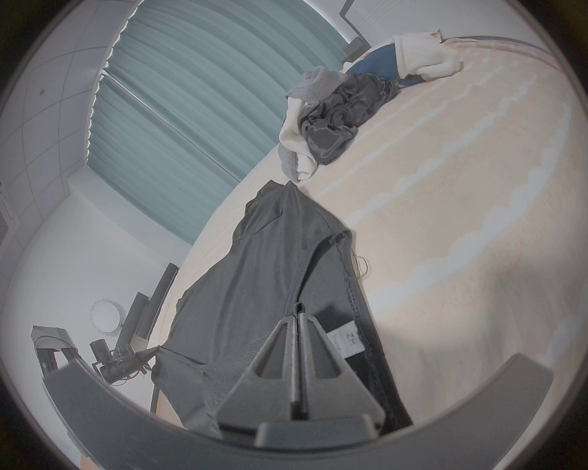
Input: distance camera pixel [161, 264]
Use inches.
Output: 78.8 inches
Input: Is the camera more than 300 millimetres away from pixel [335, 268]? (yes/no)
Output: No
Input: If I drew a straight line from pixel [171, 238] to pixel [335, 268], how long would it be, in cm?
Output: 295.0 centimetres
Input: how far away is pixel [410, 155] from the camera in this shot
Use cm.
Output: 13.0 centimetres
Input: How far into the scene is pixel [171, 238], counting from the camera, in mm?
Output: 2226 millimetres
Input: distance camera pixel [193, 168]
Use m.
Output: 1.556 metres
